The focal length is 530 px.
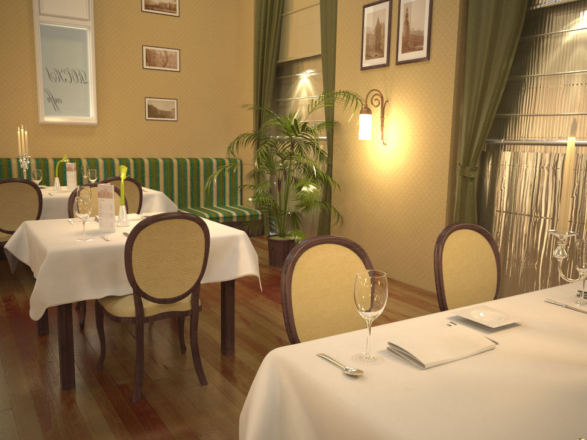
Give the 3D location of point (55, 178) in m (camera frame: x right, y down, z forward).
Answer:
(-2.37, -0.41, 5.36)

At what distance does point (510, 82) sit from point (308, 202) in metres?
2.11

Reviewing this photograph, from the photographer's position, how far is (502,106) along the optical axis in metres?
4.28

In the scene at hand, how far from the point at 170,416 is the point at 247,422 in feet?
4.70

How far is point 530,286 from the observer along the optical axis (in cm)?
410

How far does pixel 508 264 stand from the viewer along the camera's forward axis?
425cm

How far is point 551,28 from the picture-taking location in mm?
3889

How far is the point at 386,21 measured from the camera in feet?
16.4

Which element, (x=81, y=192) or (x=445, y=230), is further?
(x=81, y=192)

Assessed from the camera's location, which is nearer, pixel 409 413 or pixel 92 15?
pixel 409 413

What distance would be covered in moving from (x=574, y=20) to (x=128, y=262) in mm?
3407

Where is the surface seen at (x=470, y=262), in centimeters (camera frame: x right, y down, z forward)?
(80, 19, 241)

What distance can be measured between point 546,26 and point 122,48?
16.4ft

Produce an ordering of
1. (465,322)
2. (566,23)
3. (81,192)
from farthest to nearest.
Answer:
(566,23) > (81,192) > (465,322)

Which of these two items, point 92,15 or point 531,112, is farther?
point 92,15

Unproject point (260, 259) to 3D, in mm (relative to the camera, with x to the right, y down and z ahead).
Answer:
(-360, 434, 5875)

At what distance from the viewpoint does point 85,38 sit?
660 centimetres

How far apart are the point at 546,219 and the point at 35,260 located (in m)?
3.46

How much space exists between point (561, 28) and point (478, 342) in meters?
3.25

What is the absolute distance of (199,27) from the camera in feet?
23.9

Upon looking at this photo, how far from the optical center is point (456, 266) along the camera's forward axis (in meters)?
2.36

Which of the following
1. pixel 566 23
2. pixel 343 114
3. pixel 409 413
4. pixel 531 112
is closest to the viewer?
pixel 409 413

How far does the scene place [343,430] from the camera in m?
1.14
